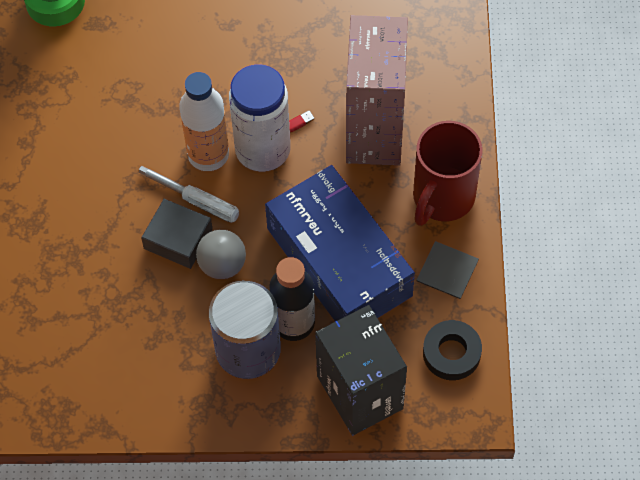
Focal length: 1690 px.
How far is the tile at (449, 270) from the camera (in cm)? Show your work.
True size ≈ 5.3 cm
Edges: (426, 261), (469, 278)
Size in pixels = sqrt((469 - 426)^2 + (278 - 261)^2) = 46 px
Distance from the camera = focal length * true size / size in pixels = 1690 * 5.3 / 46 = 194.7 cm
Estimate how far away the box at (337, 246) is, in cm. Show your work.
True size ≈ 17.7 cm
Edges: (294, 187), (386, 312)
Size in pixels = sqrt((386 - 294)^2 + (312 - 187)^2) = 155 px
Distance from the camera = focal length * true size / size in pixels = 1690 * 17.7 / 155 = 193.0 cm
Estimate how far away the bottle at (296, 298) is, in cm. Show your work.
True size ≈ 4.2 cm
Edges: (275, 299), (313, 298)
Size in pixels = sqrt((313 - 275)^2 + (299 - 298)^2) = 38 px
Distance from the camera = focal length * true size / size in pixels = 1690 * 4.2 / 38 = 186.8 cm
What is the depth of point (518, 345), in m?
2.598
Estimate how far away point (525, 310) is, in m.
2.624
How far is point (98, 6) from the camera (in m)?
2.125
